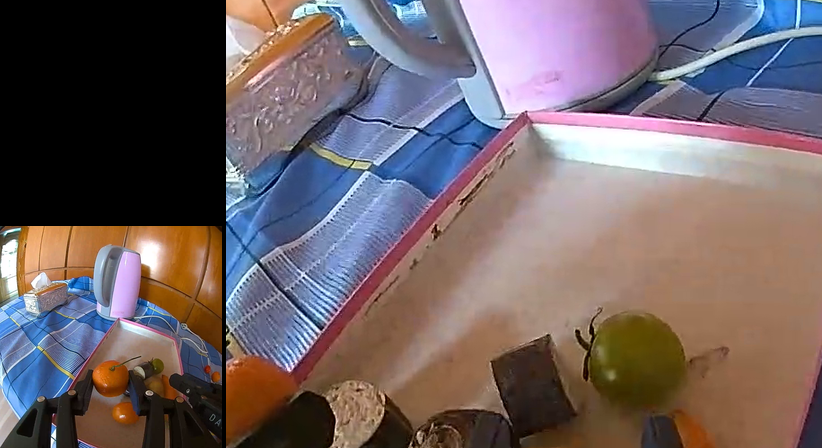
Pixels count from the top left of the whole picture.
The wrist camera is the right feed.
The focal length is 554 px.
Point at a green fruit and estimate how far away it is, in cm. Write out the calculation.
Position in the image: (638, 360)
Edge pixels: (584, 370), (684, 352)
Span in pixels = sqrt((684 - 584)**2 + (370 - 352)**2) = 102 px
Physical span ~ 3.5 cm
Distance = focal length * physical span / span in pixels = 554 * 3.5 / 102 = 19.0 cm
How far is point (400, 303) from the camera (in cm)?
25.2
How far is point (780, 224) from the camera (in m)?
0.24
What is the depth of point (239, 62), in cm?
40.1
